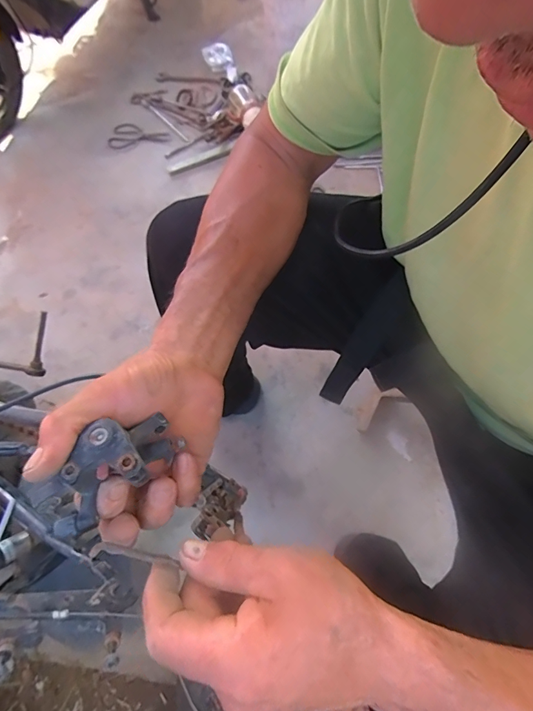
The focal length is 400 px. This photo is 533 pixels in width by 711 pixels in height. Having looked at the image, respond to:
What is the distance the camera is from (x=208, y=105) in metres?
1.303

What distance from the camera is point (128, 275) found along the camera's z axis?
1.017m

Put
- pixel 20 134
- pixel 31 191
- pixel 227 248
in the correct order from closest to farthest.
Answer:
pixel 227 248, pixel 31 191, pixel 20 134

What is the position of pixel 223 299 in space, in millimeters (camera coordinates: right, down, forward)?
(-34, -44, 316)

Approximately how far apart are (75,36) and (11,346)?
137.5cm

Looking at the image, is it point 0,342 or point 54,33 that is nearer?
point 0,342

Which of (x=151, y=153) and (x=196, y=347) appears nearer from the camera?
(x=196, y=347)

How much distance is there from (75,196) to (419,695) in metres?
1.294

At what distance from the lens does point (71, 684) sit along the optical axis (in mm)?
716

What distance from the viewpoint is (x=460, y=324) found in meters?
0.322

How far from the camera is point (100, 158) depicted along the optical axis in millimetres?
1226

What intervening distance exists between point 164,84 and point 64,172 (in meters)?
0.479

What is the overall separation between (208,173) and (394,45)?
1042 millimetres

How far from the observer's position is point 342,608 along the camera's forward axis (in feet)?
0.662

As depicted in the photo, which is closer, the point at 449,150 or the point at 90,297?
the point at 449,150

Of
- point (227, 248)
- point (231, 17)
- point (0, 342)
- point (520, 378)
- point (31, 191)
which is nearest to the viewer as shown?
point (520, 378)

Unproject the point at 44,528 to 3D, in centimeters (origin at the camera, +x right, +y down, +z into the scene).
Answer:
(-24.1, 18.7, 43.1)

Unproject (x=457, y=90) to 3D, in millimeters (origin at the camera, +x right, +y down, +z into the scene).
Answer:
(112, -157, 235)

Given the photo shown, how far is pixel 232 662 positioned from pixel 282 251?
0.303 m

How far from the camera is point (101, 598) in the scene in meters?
0.362

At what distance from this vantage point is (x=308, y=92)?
0.306 meters

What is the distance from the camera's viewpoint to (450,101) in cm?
24.2

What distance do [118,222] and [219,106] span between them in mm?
536
